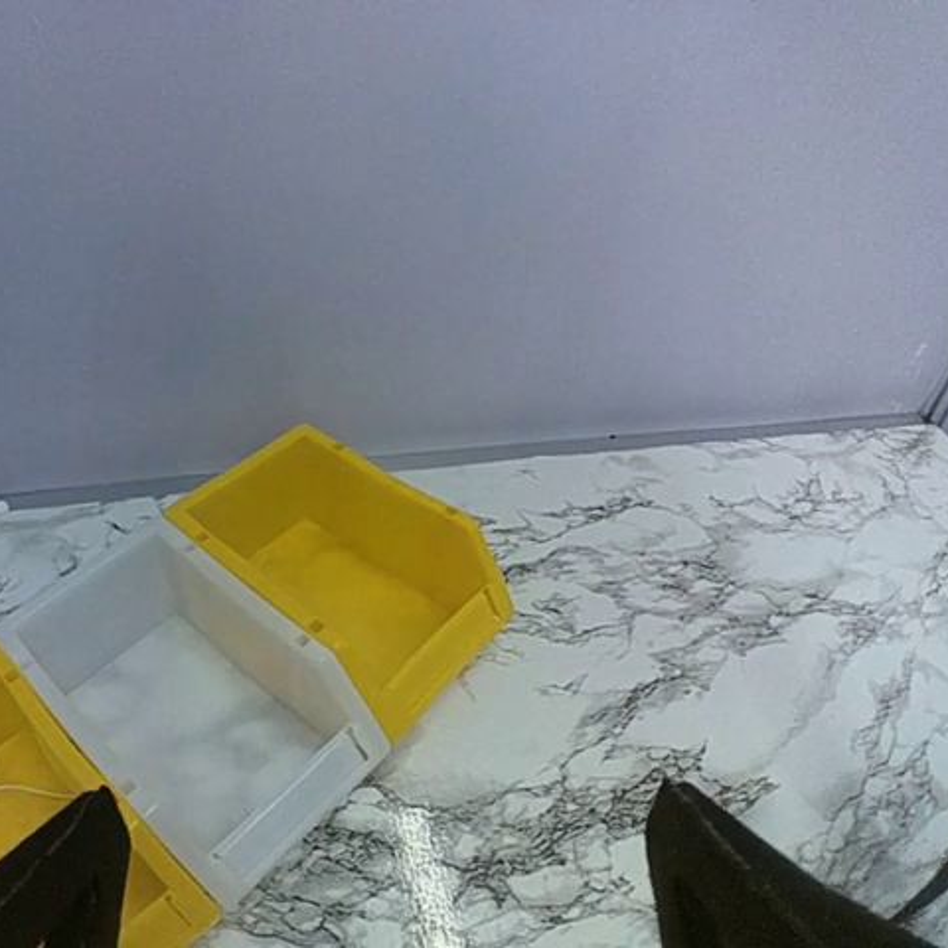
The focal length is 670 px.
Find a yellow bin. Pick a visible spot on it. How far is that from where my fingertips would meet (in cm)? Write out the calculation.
Where the fingertips would meet: pixel (386, 834), depth ≈ 9.3 cm
Yellow bin: pixel (378, 567), depth ≈ 45.1 cm
Forward = object depth − fingertip depth = 45.1 − 9.3 = 35.8 cm
Right of the fingertips ≈ -0.2 cm
Down from the fingertips ≈ 0.1 cm
Straight-line distance = √(forward² + right² + down²) = √(35.8² + (-0.2)² + 0.1²) = 35.8 cm
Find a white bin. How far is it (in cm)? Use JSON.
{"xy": [230, 725], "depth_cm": 36.0}
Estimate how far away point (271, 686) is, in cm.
36.6
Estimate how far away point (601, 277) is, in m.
0.482
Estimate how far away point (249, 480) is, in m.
0.412
